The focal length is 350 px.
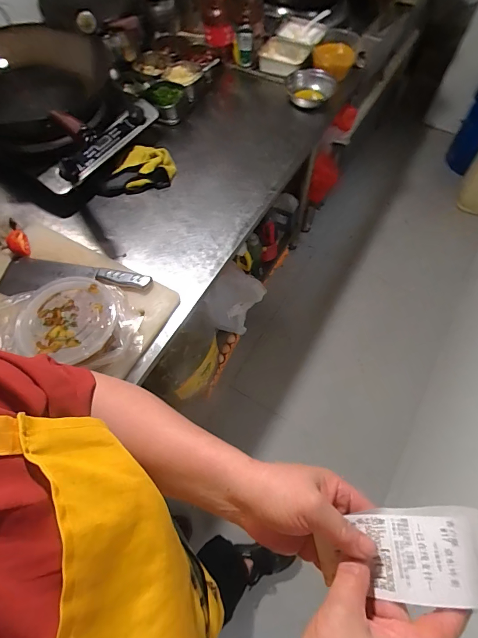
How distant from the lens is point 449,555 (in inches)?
9.95

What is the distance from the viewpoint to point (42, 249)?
2.402ft

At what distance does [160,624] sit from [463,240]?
2.075 m

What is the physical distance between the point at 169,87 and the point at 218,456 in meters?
0.953

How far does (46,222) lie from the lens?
78.3cm

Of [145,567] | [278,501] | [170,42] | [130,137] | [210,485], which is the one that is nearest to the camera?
[145,567]

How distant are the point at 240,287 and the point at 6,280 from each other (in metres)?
0.621

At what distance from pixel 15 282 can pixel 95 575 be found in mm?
678

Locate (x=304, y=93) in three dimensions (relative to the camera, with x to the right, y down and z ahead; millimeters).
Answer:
(185, -637, 984)

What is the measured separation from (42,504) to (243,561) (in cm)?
105.7

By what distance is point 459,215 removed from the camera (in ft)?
5.992

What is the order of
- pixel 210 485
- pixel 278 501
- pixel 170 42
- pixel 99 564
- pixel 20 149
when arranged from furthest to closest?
pixel 170 42 > pixel 20 149 > pixel 210 485 > pixel 278 501 > pixel 99 564

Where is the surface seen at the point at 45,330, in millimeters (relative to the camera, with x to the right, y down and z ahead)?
(-320, 20, 576)

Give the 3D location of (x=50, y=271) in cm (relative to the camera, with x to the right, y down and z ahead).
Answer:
(-38.8, -9.8, 71.7)

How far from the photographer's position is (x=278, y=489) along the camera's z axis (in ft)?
0.917

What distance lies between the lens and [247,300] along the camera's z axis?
1.176 metres

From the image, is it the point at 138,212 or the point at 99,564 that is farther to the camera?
the point at 138,212

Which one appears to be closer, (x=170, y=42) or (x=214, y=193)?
(x=214, y=193)

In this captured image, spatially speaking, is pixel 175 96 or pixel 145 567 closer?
pixel 145 567

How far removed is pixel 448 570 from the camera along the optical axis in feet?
0.818

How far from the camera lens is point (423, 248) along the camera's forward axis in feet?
6.183

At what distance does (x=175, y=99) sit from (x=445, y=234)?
1565mm

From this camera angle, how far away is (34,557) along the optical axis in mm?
195
